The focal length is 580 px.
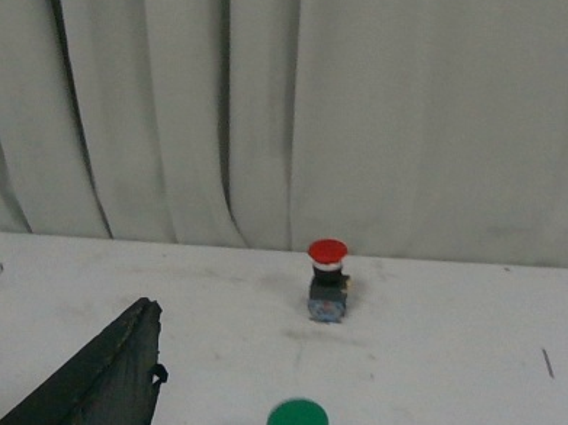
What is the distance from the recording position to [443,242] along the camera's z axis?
64.9 cm

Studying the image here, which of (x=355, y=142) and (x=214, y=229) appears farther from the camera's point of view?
(x=214, y=229)

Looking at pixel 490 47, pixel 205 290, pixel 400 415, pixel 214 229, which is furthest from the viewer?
pixel 214 229

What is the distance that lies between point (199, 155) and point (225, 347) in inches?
8.22

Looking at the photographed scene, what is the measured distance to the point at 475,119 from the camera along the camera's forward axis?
56.1 centimetres

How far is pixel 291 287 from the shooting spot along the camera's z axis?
636 millimetres

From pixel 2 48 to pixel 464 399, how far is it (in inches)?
22.40

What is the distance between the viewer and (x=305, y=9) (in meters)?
0.53

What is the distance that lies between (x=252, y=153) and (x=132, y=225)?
0.635 feet

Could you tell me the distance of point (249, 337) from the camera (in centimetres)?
56.3

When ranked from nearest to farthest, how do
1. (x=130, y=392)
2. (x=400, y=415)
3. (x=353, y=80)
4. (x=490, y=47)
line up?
(x=130, y=392)
(x=400, y=415)
(x=490, y=47)
(x=353, y=80)

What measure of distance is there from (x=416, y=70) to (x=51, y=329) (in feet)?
1.43

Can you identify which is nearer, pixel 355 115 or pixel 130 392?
pixel 130 392

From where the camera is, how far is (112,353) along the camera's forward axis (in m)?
0.09

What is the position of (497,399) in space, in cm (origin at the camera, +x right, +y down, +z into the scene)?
(17.7, 15.5, 47.7)

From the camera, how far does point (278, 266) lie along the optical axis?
0.68 m

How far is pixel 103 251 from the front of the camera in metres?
0.72

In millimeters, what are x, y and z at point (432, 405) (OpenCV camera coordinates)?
(121, 157, 475)

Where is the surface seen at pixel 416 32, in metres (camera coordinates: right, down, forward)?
(0.124, -0.170, 0.528)

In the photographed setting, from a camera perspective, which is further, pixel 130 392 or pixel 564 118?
pixel 564 118

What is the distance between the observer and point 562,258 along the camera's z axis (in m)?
0.63

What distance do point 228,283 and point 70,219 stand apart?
0.765ft

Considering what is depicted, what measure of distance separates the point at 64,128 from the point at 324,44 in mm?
312
